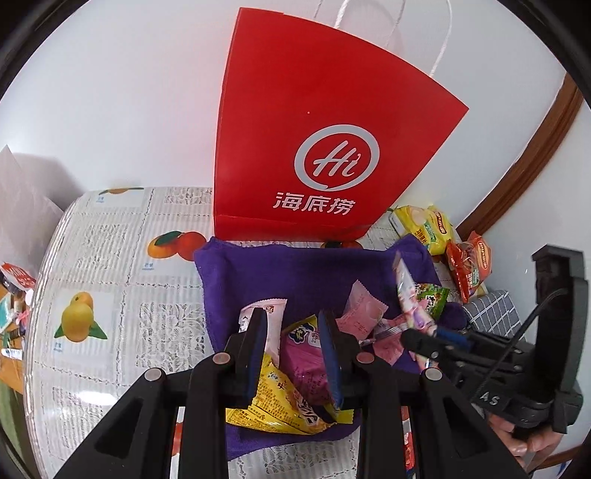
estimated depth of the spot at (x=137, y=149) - 10.4 in
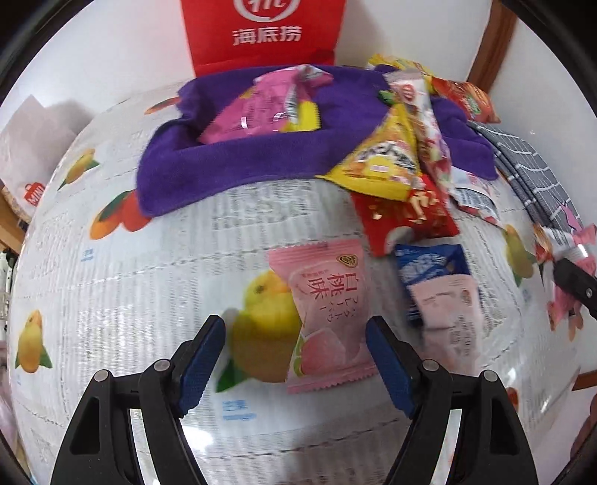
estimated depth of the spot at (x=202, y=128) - 7.2 in
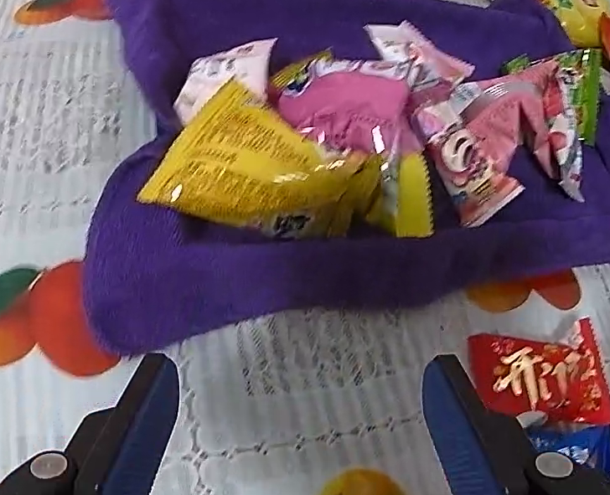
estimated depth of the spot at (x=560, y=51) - 14.4 in
